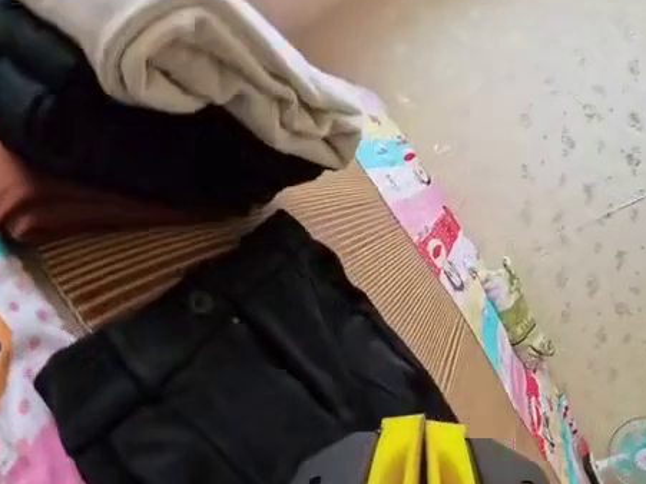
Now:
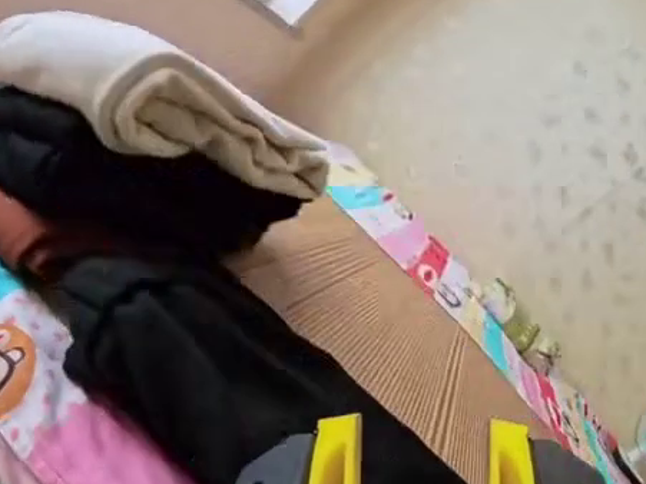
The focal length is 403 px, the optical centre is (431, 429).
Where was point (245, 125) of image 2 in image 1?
[278, 82]
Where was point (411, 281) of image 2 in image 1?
[419, 256]
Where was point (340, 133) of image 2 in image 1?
[371, 78]
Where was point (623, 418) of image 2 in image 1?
[600, 428]
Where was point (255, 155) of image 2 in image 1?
[283, 116]
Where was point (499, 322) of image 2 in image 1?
[497, 310]
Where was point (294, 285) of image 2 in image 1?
hidden
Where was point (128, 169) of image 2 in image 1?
[129, 124]
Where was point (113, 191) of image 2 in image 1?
[110, 146]
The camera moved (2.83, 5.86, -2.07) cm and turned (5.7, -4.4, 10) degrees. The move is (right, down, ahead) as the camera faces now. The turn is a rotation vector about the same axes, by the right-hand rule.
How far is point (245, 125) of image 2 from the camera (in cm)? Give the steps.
In image 1: (278, 82)
Lens distortion: too large to triangulate
Depth by eye: about 27.2 cm
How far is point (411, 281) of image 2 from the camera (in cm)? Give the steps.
In image 1: (419, 256)
Lens distortion: too large to triangulate
Depth by eye: about 96.4 cm
